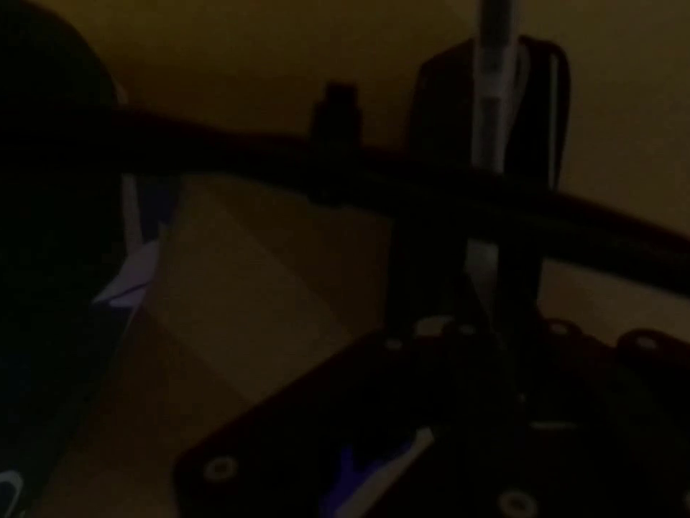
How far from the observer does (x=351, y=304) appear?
0.314 metres

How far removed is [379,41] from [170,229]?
0.155m

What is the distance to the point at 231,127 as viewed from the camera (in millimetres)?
294

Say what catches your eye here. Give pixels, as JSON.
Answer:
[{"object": "toothbrush", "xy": [489, 116]}]

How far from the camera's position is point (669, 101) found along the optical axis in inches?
12.14

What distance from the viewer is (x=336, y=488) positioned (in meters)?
0.101

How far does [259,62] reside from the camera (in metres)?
0.290

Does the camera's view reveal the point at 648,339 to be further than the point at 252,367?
No

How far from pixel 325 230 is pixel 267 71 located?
9.2 centimetres

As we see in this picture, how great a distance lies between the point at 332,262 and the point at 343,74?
0.346 ft

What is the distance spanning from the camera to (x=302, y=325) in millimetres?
315

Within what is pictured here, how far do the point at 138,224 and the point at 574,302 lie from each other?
257 mm

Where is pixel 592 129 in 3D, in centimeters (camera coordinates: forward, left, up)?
(30.8, -15.0, 7.8)

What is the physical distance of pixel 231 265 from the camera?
0.306 metres

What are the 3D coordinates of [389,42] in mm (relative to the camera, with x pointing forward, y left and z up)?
(292, -25, 120)

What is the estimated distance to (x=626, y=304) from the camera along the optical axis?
32.7 cm

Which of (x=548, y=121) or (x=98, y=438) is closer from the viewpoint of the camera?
(x=548, y=121)
